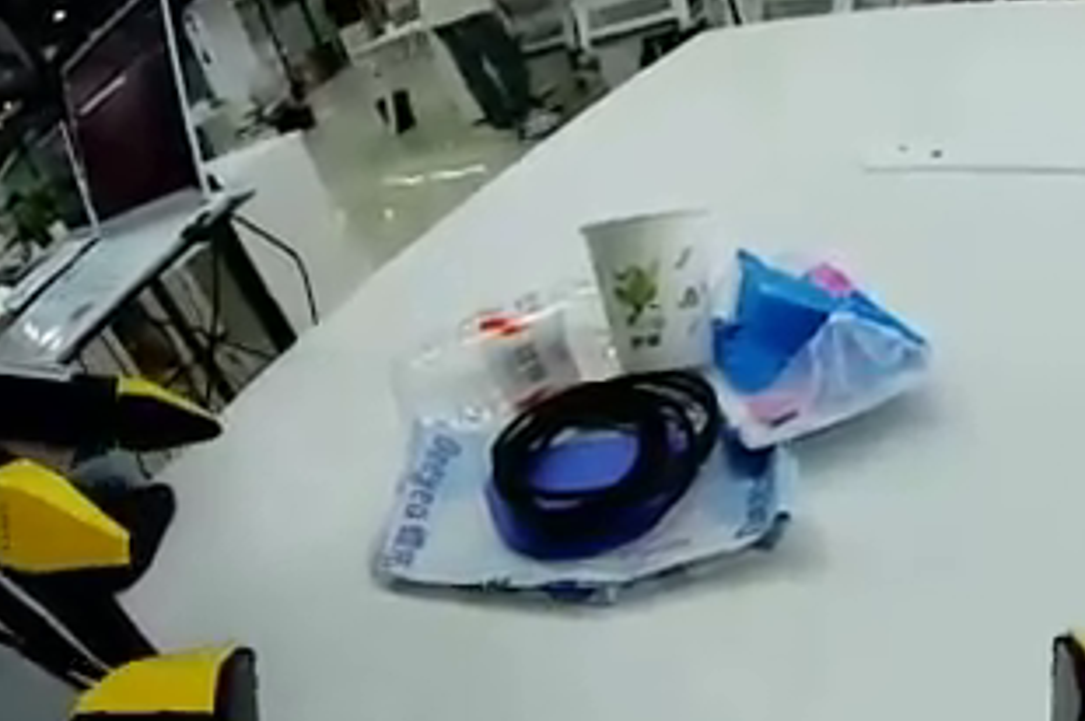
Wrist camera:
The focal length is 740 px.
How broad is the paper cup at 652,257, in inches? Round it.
~2in
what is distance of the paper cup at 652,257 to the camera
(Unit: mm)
~367mm
